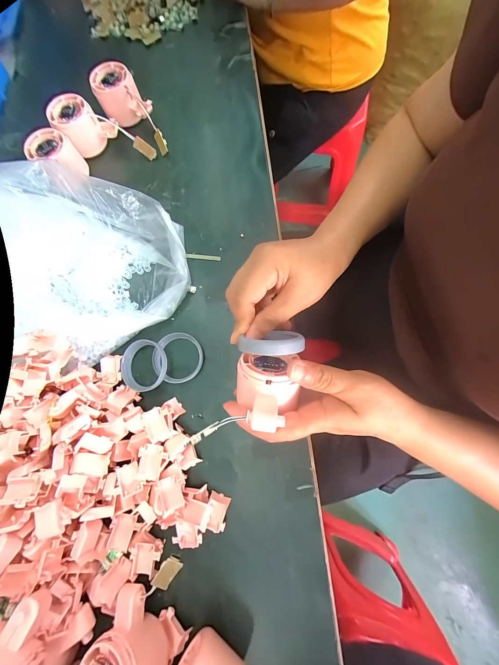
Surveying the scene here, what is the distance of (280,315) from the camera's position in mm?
237

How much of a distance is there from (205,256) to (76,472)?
0.27 m

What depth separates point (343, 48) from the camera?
1.790ft

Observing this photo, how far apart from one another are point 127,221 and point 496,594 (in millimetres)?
1447

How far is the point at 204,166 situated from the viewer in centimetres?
37.2

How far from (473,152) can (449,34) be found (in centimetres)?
136.4

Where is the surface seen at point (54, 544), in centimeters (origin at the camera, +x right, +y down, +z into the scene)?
(-17.3, 18.8, 23.5)

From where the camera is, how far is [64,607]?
23.5 centimetres

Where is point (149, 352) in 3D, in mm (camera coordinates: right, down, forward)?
(-123, 25, 326)

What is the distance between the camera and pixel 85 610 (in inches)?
9.81

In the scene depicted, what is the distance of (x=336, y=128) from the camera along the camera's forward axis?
0.70 metres

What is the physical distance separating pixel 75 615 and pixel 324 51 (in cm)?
95.3

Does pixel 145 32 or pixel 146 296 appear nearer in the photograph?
pixel 146 296

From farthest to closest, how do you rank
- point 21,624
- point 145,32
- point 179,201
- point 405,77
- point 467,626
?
point 405,77 > point 467,626 > point 145,32 > point 179,201 > point 21,624

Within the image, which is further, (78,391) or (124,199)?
(124,199)

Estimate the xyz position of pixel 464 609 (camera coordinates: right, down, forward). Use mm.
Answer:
(677, 875, 835)

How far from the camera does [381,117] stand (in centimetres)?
116.3

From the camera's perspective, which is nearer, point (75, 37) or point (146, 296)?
point (146, 296)

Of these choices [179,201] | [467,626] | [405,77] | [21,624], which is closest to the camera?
[21,624]

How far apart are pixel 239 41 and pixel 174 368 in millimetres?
535

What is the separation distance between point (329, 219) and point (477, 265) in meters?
0.15

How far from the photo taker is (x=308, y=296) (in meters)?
0.24

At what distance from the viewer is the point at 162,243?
341 millimetres
